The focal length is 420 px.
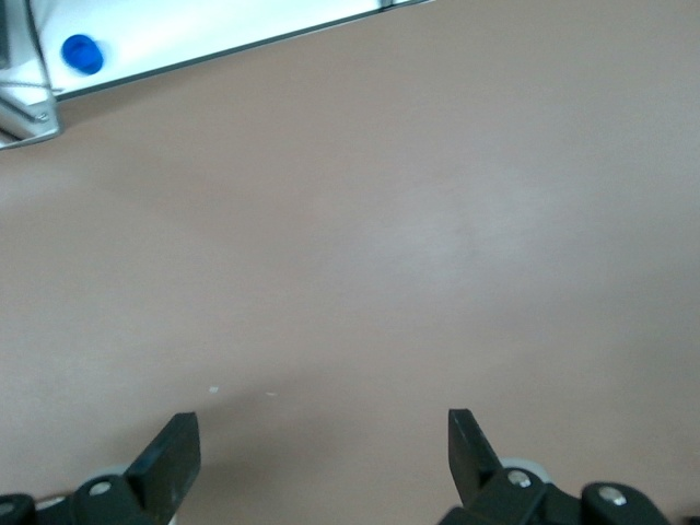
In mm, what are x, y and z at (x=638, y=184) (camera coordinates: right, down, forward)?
(337, -94, 495)

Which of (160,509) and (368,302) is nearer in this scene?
(160,509)

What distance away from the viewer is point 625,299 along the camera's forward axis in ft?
1.583

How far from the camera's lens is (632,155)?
0.498 metres

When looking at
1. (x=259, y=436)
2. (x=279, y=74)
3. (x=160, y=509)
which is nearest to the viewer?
(x=160, y=509)

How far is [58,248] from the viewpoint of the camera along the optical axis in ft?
1.530

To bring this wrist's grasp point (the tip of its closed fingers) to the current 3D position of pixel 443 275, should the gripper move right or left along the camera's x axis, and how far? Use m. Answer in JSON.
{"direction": "right", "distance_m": 0.113}

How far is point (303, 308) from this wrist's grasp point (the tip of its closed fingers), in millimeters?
309

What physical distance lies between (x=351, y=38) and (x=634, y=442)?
1.855 feet

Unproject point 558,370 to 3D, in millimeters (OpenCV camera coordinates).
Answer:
(231, 119, 473)

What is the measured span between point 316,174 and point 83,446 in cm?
38.8

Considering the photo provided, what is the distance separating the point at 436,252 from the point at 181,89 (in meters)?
0.350

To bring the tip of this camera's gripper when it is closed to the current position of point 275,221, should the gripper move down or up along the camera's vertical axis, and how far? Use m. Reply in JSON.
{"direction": "up", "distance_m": 0.108}

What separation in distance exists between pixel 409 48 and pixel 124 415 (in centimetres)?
52.6

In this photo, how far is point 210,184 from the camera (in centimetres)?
47.9

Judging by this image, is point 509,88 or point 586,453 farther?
point 509,88

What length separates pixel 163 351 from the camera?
1.510 ft

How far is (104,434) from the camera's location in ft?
1.477

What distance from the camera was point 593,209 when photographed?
1.610 feet

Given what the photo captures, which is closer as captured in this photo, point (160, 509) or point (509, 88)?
point (160, 509)

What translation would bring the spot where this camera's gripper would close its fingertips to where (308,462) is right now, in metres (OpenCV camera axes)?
(-0.037, 0.154, 0.291)

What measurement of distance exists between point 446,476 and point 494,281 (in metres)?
0.221

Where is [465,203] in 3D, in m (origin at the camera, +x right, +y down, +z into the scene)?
(0.129, -0.069, 0.487)

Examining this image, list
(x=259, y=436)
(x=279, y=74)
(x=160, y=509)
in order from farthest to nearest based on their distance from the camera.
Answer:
(x=279, y=74) > (x=259, y=436) > (x=160, y=509)

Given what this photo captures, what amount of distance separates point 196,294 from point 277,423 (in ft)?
0.547

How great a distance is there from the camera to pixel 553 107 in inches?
19.70

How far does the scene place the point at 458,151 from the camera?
49.2 centimetres
